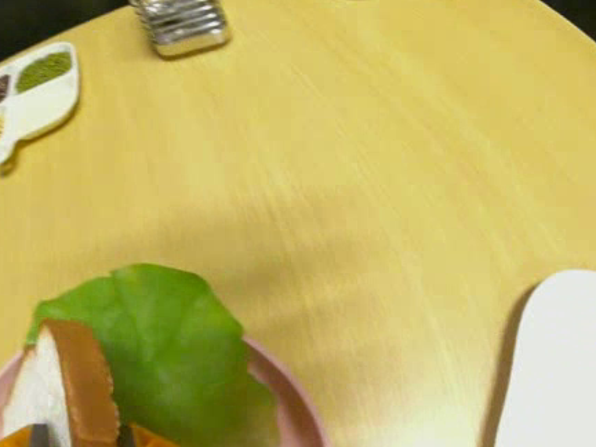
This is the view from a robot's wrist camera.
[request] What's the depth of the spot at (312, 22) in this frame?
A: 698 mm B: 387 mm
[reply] B
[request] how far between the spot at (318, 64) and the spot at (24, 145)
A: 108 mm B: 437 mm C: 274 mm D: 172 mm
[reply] C
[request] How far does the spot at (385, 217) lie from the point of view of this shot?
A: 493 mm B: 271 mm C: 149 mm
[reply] B
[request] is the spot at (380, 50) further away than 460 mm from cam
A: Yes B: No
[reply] B
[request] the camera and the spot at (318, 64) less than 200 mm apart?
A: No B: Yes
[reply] A
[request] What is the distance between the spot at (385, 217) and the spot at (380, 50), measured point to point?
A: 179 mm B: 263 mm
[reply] A
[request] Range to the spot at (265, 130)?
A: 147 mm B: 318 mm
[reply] B
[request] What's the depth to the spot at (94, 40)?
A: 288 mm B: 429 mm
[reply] B
